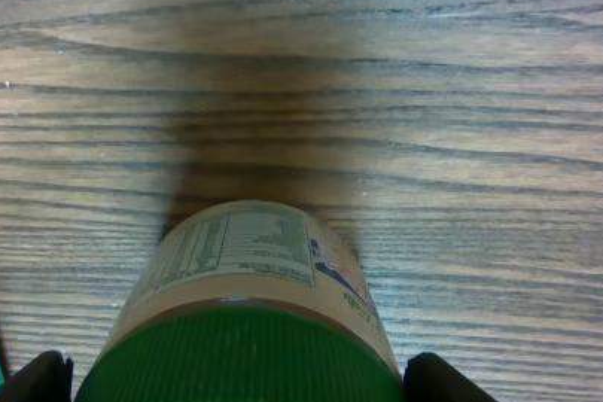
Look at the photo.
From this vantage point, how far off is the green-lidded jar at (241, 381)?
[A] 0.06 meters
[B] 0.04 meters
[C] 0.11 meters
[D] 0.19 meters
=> [A] 0.06 meters
